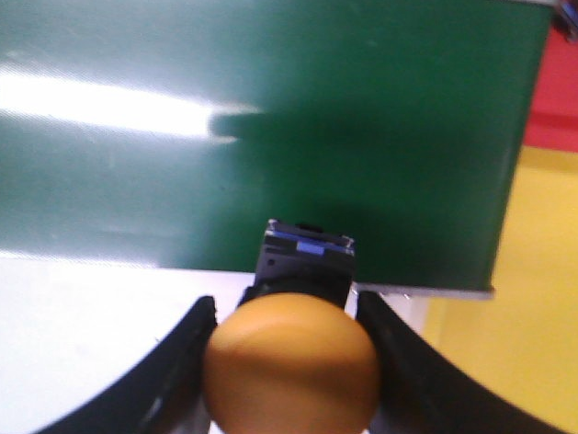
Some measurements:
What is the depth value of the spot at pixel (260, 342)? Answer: Approx. 92 millimeters
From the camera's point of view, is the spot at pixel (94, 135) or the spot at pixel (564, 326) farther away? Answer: The spot at pixel (564, 326)
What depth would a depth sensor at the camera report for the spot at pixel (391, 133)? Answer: Approx. 222 millimeters
